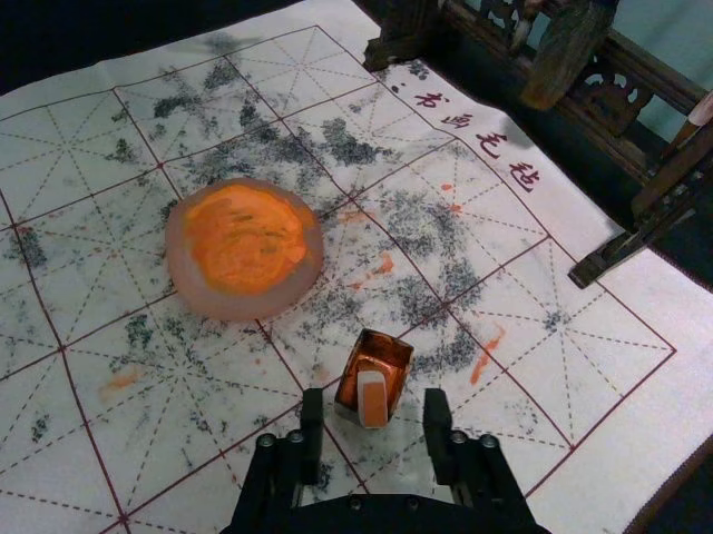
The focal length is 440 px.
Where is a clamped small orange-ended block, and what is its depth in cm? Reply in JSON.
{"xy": [370, 378], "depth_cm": 16.1}
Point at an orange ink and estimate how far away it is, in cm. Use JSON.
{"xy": [243, 233], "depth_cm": 27.1}
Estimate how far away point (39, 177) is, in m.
0.300
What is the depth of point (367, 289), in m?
0.266
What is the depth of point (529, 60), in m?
0.302
